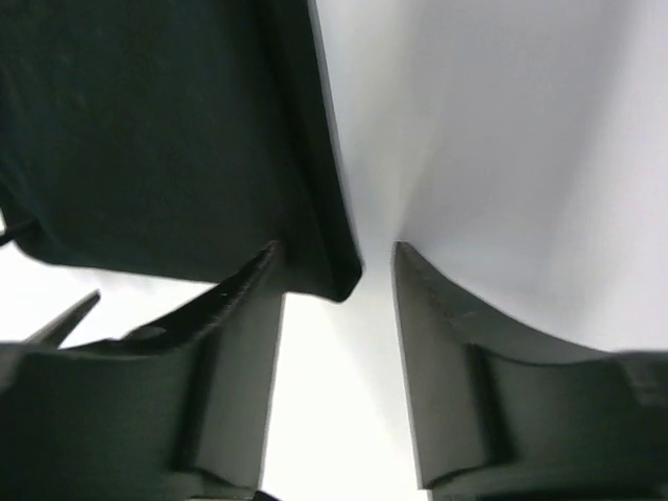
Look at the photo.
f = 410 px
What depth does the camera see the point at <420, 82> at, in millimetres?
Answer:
135 millimetres
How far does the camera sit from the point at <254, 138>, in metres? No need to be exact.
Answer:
0.15 metres
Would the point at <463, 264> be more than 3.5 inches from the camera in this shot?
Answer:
yes
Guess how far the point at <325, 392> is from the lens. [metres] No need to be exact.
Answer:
0.22 metres
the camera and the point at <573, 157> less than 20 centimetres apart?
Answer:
yes
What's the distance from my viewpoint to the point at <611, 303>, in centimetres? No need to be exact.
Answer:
13 centimetres
